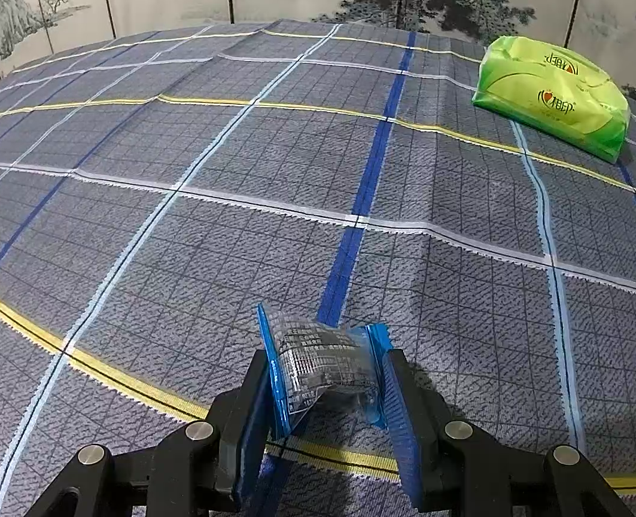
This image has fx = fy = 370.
Along the camera's viewing axis, the surface at [307, 440] is 0.111 metres out.
In camera coordinates, the checked tablecloth at [446, 248] has a depth of 0.165 metres.
The depth of the green tissue pack at [554, 99] is 0.222 metres.
From the viewpoint of this photo, the surface at [200, 315] is 0.144 metres away.
